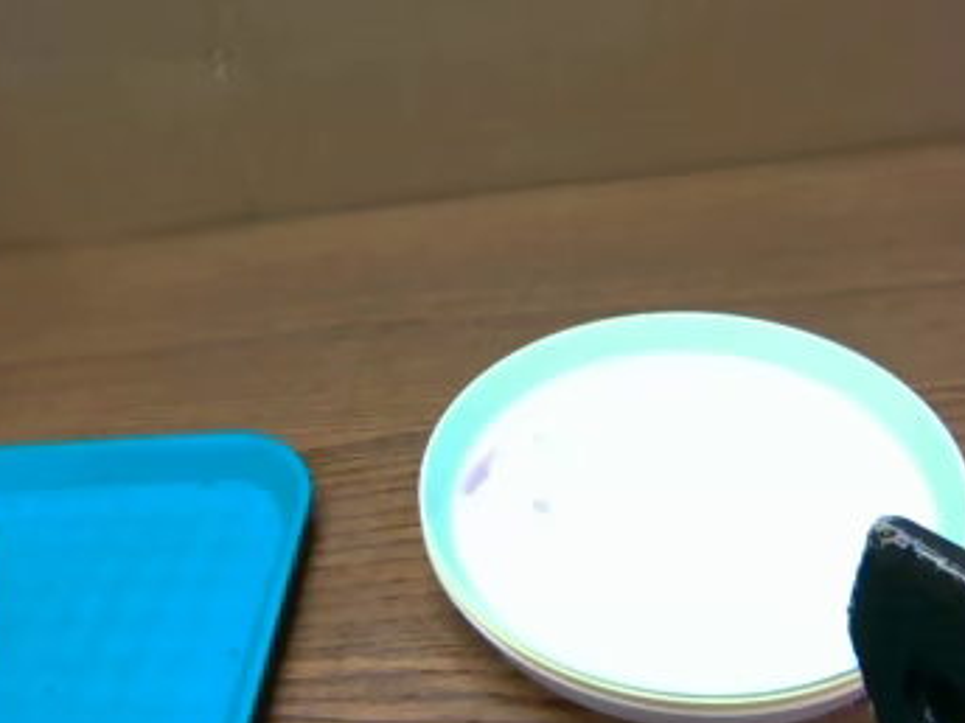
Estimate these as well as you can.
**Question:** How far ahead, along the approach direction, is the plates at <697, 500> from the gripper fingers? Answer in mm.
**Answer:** ~192 mm

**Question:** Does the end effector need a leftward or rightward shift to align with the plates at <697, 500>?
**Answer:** right

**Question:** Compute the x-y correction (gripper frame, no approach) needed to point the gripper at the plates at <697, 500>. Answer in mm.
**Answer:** right 103 mm / down 158 mm

